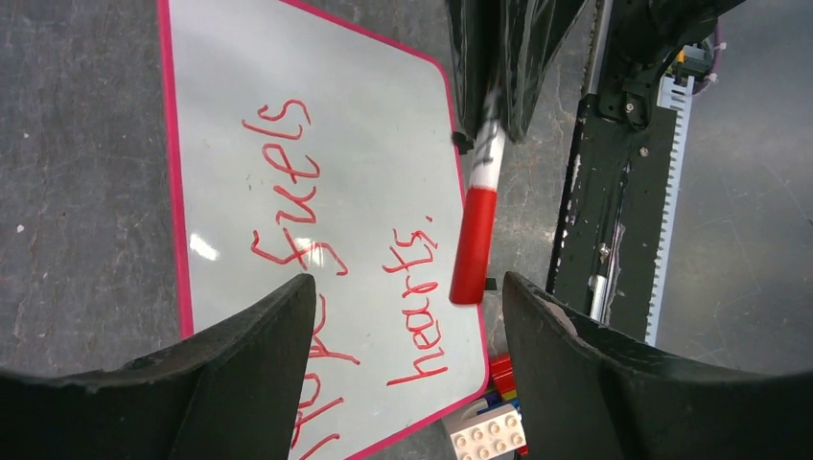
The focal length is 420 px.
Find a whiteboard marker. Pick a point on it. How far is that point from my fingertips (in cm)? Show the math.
Where the fingertips would meet: at (407, 283), depth ~ 14.9 cm
Whiteboard marker: at (489, 146), depth ~ 14.4 cm
Forward = object depth - fingertip depth = 14.4 - 14.9 = -0.5 cm
Right of the fingertips ~ 2.9 cm
Down from the fingertips ~ -4.8 cm
Straight-line distance = sqrt(forward**2 + right**2 + down**2) = sqrt((-0.5)**2 + 2.9**2 + (-4.8)**2) = 5.6 cm
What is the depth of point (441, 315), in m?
0.385
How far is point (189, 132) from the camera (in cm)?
24.9
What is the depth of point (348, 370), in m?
0.302
